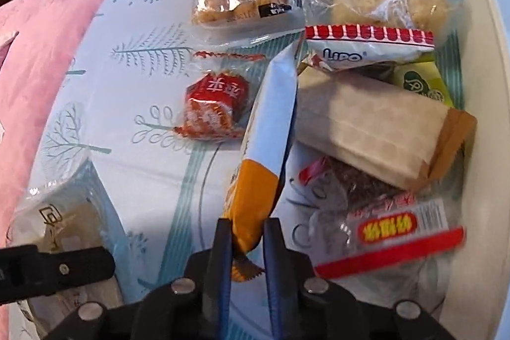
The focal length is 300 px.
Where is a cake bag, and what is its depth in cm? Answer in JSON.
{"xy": [62, 218], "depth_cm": 14.3}
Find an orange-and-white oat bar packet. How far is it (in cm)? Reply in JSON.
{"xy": [268, 129], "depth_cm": 13.1}
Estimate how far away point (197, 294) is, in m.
0.073
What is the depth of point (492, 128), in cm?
11.5
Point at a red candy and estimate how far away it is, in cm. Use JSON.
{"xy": [210, 105], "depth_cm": 20.6}
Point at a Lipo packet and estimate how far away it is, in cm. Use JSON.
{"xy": [364, 45], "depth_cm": 13.9}
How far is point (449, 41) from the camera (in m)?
0.194
